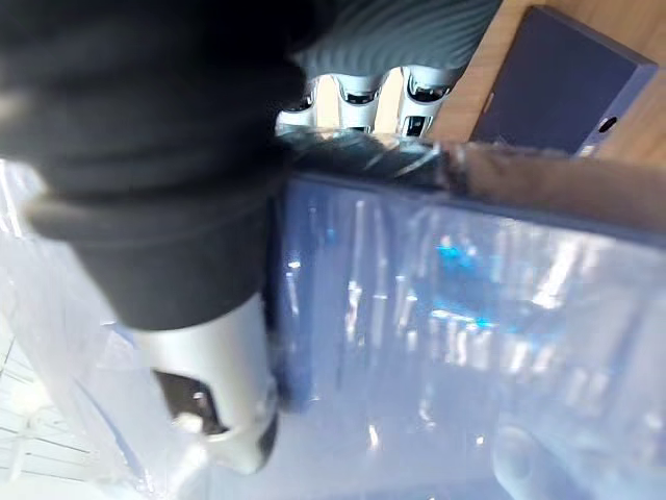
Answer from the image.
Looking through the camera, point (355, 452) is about 0.09 meters away.
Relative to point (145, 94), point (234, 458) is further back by 0.03 meters.
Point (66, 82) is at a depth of 0.04 meters.
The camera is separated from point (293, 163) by 0.06 meters.
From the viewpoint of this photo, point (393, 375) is 0.08 meters away.
